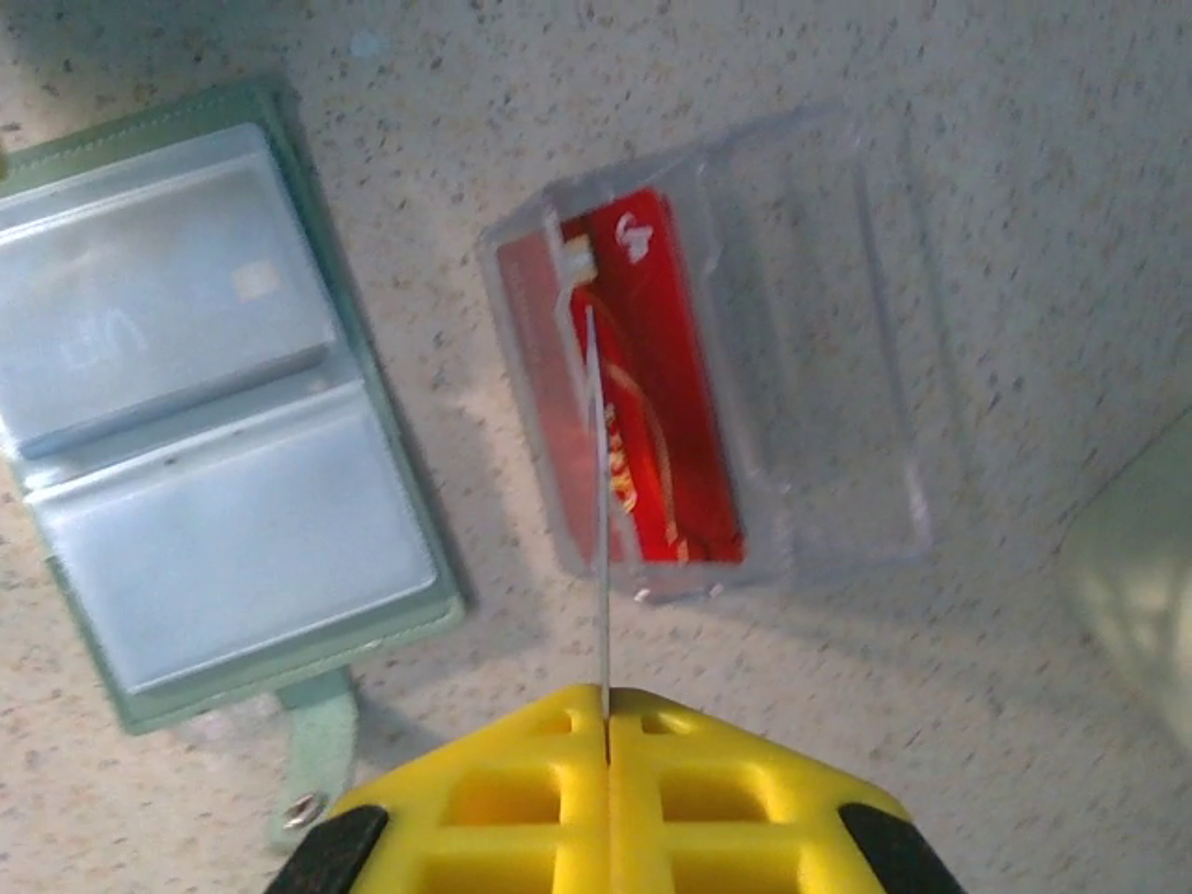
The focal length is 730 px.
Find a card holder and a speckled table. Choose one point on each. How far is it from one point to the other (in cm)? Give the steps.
Card holder: pixel (205, 429), depth ≈ 19.8 cm
Speckled table: pixel (1043, 168), depth ≈ 22.2 cm
Difference in the image plane ≈ 25.7 cm
Depth difference = 22.2 - 19.8 = 2.4 cm
Total distance = sqrt(difference in the image plane^2 + depth difference^2) = sqrt(25.7^2 + 2.4^2) = 25.8 cm
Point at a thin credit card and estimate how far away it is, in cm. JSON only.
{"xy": [678, 410], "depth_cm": 17.7}
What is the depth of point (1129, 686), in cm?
24.8
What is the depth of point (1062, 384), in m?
0.23
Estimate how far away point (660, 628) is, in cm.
22.8
